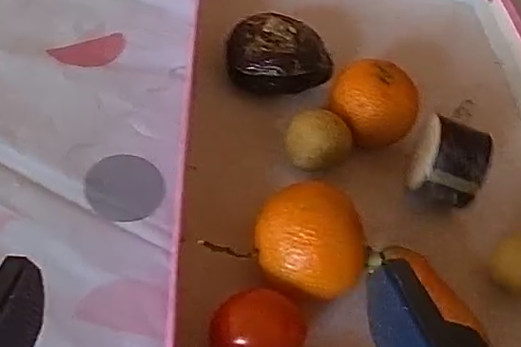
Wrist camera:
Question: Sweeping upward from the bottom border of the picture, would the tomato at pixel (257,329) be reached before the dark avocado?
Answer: yes

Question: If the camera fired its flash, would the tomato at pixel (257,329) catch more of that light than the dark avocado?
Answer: yes

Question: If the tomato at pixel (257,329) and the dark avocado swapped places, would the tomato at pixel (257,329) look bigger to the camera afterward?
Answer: no

